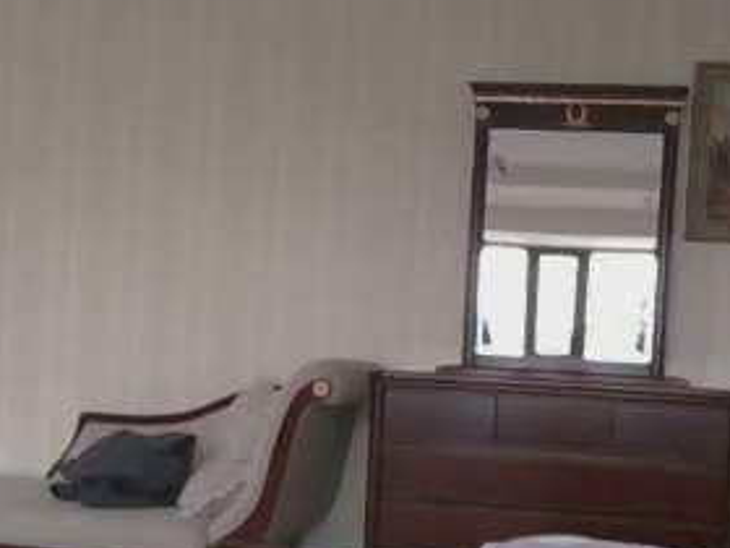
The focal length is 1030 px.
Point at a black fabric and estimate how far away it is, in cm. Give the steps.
Location: (134, 468)
Opposite edges: (56, 469), (189, 469)
Apparent size = 189 - 56 = 133 px
Physical size: about 44.4 cm
Depth = focal length * physical size / apparent size = 1030 * 44.4 / 133 = 343.8 cm
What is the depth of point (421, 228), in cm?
370.3
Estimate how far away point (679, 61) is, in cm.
356.6
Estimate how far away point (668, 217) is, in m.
3.552
